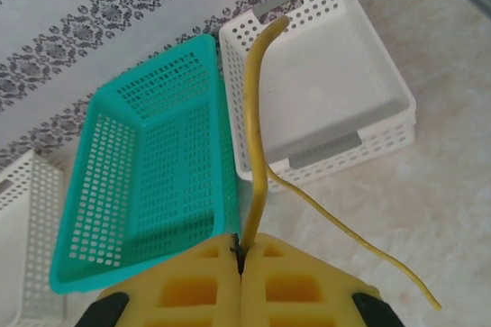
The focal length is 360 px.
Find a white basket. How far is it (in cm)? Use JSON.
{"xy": [339, 104], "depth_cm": 49.2}
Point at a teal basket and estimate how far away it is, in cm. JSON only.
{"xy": [152, 193], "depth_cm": 57.9}
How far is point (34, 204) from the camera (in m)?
0.610
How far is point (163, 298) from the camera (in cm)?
6.8
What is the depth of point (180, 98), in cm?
64.6
